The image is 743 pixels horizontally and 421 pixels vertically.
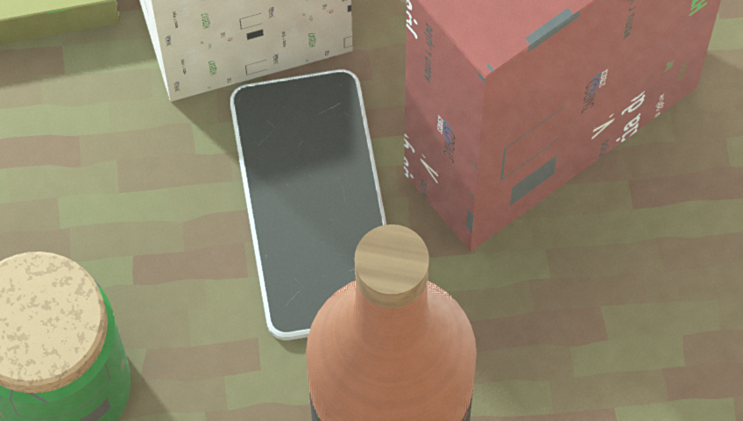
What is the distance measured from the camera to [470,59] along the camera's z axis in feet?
3.67

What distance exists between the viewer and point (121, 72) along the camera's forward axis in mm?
1356

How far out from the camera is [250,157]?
132.8 centimetres

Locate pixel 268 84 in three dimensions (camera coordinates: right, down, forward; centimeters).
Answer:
(-5.6, -6.9, 134.4)

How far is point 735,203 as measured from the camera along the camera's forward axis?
52.15 inches

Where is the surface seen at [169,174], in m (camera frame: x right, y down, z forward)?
(-0.109, -0.020, 1.333)

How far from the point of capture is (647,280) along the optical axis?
4.292 feet

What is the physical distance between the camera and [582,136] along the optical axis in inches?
50.47

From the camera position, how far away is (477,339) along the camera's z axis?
1.30 meters

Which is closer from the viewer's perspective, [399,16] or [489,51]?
[489,51]

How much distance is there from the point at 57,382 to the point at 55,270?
56mm

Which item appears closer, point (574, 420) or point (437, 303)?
point (437, 303)

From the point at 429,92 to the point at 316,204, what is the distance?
0.460ft

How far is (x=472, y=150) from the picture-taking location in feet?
3.93

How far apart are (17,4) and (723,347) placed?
16.63 inches

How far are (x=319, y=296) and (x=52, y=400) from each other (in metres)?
0.17

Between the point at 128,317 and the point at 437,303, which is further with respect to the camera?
the point at 128,317

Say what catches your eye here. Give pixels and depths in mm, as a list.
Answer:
- phone (305, 189): 1320 mm
